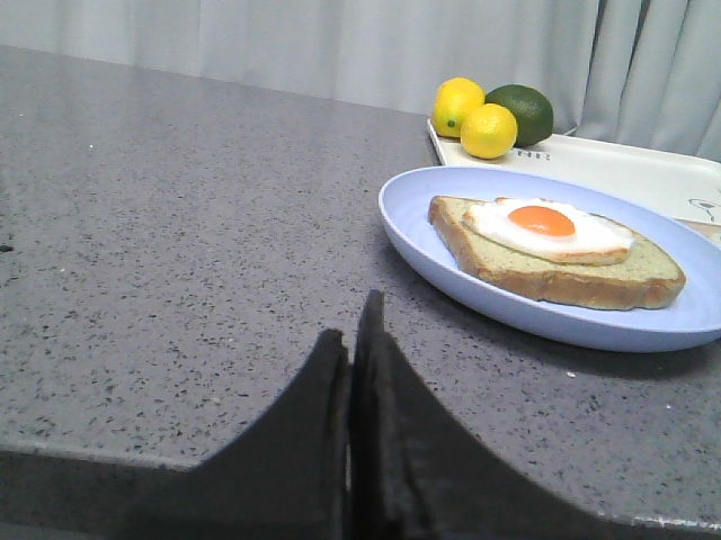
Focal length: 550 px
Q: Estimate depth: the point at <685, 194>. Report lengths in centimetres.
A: about 59.1 centimeters
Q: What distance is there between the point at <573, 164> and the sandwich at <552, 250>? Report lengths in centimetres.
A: about 35.4 centimeters
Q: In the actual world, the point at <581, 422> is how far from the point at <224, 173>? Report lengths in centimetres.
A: about 31.4 centimeters
